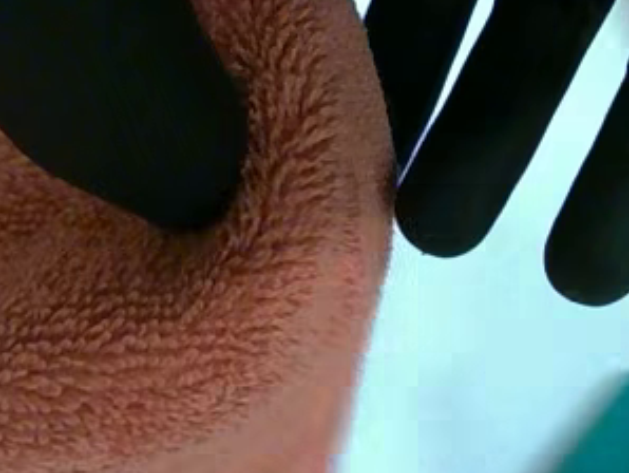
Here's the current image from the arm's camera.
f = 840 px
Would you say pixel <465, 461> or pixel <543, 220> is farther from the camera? Pixel <543, 220>.
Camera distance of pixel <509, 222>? 429 mm.
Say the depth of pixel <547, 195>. 468 mm.
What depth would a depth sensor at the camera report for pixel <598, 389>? 437 mm.
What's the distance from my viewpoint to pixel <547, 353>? 414 mm.
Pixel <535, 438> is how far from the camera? 383 mm.
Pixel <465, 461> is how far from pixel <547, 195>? 185 mm.
